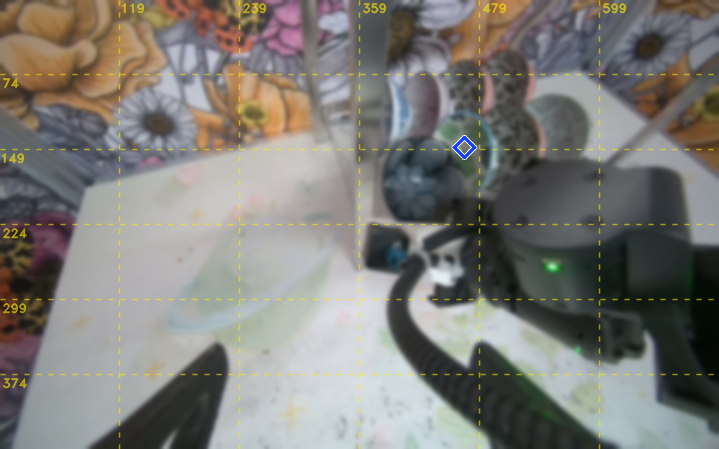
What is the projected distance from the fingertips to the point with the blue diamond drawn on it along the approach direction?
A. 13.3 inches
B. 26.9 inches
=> A. 13.3 inches
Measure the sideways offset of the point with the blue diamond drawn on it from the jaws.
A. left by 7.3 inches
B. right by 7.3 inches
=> B. right by 7.3 inches
